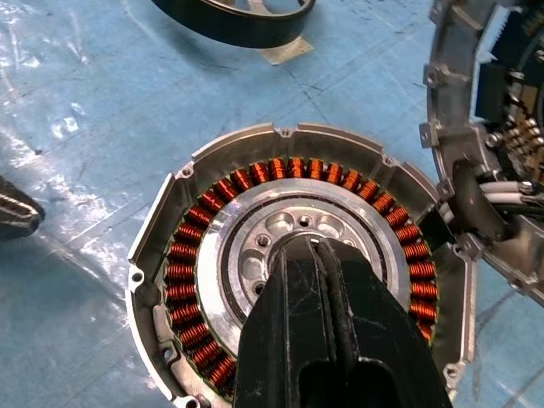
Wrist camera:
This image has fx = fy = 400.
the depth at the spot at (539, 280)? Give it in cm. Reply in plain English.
I'd say 9.0 cm.
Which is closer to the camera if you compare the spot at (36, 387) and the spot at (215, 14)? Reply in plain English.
The spot at (36, 387) is closer.
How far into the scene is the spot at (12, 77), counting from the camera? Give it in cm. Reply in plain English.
I'd estimate 17.2 cm.
